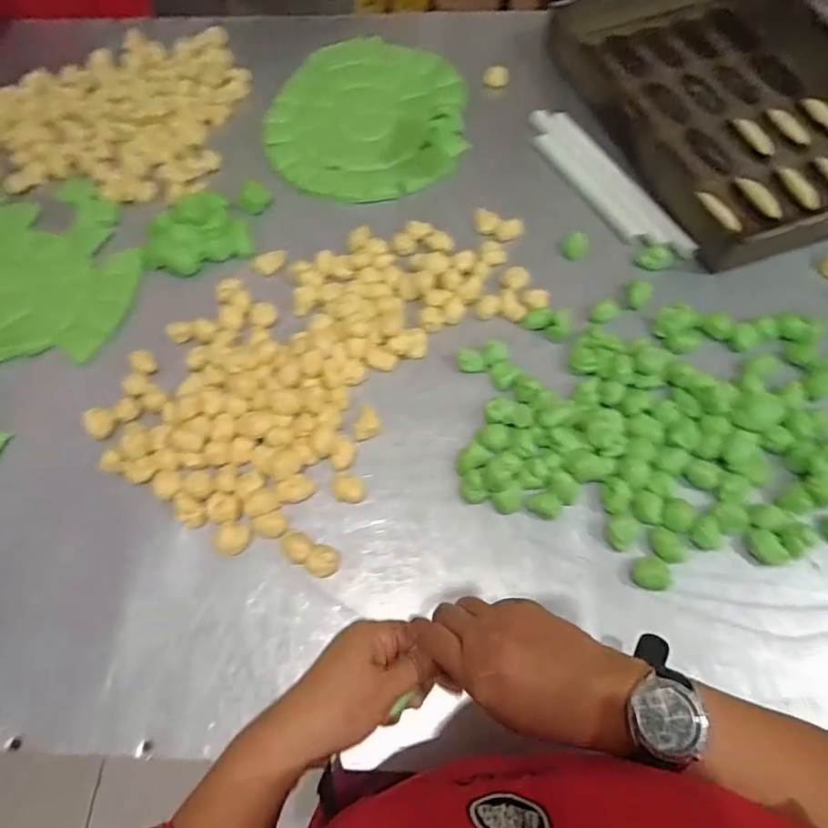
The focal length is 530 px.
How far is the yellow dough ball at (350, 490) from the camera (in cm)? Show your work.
Edge pixels: (332, 489), (364, 489)
Physical size ≈ 3.3 cm
Size in the image = 364 - 332 = 32 px
Depth = focal length * physical size / size in the image = 530 * 3.3 / 32 = 54.7 cm
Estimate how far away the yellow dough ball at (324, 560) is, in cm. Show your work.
Edge pixels: (303, 564), (340, 563)
Physical size ≈ 3.5 cm
Size in the image = sqrt((340 - 303)^2 + (564 - 563)^2) = 37 px
Depth = focal length * physical size / size in the image = 530 * 3.5 / 37 = 50.1 cm
